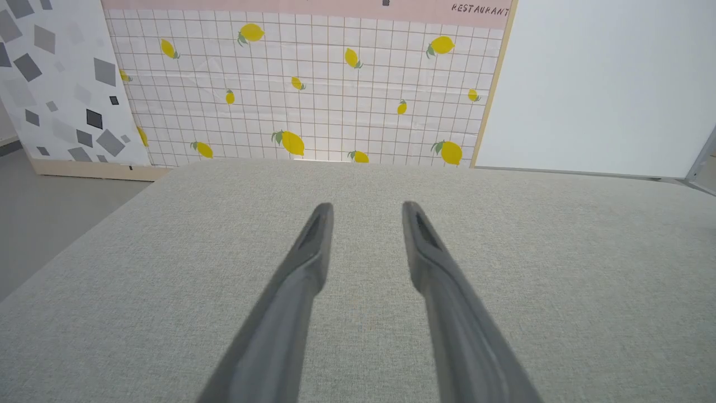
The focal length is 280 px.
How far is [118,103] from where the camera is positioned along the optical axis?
94.2cm

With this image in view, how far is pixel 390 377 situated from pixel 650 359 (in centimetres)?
21.3

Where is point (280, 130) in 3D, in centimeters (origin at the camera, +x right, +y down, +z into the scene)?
(-28.0, -22.4, 98.9)

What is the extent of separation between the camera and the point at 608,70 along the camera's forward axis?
101.4 cm

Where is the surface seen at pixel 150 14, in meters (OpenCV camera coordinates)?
(-0.637, -0.543, 0.804)

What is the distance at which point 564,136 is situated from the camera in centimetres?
114.9

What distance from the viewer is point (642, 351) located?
0.683 feet

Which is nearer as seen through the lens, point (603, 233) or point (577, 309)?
point (577, 309)

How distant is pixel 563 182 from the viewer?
47.9 centimetres

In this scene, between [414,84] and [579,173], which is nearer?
[414,84]

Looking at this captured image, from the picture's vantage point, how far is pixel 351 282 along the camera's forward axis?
0.255 metres

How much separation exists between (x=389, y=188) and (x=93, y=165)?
1323 mm

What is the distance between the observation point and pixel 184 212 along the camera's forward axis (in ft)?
1.138

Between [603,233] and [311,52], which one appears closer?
[603,233]

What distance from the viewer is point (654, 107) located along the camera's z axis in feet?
3.566

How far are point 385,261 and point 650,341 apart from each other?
0.773 ft

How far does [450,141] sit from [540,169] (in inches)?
21.77

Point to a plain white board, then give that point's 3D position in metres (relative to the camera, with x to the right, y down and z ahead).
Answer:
(593,83), at (0.927, -0.425, 1.039)
